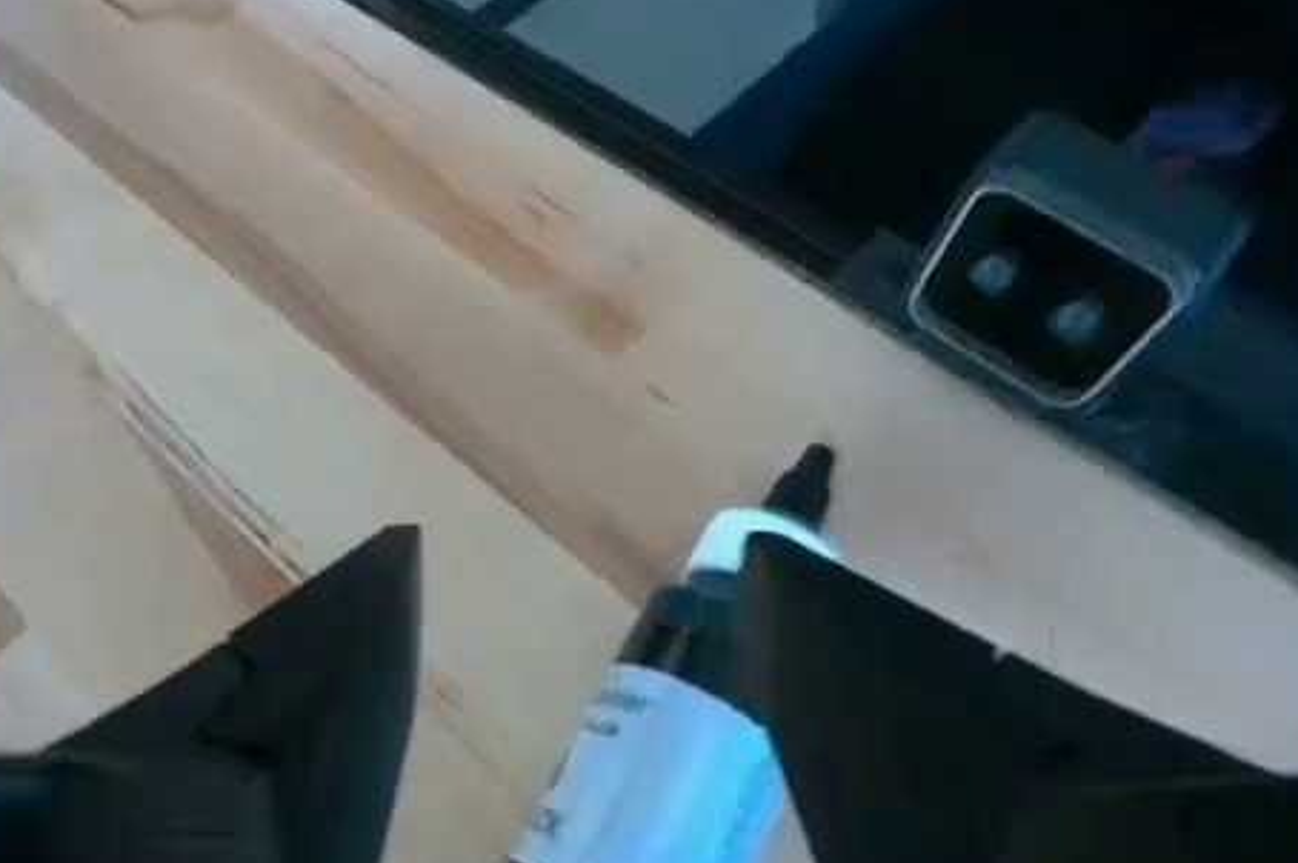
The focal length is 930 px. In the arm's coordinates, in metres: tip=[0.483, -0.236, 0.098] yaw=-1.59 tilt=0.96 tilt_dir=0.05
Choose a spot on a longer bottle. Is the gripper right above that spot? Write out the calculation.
Longer bottle: at (676, 735)
Spot straight below the gripper: (608, 713)
Offset right in the image ≈ 0.010 m
Offset up in the image ≈ -0.005 m
Image right, in the arm's axes = (cos(yaw), sin(yaw)) = (cos(-1.59), sin(-1.59)) = (-0.019, -1.000)
Image up, in the arm's axes = (-sin(yaw), cos(yaw)) = (1.000, -0.019)
Move = offset right × image right + offset up × image up = 0.010 × (-0.019, -1.000) + (-0.005) × (1.000, -0.019) = (-0.005, -0.010) m
Goal = tip + move = (0.483, -0.236) + (-0.005, -0.010) = (0.478, -0.246) m
Length of the move = √((-0.005)² + (-0.010)²) = 0.011 m
Lined up (within 0.02 m)? 0.011 < 0.02, so yes
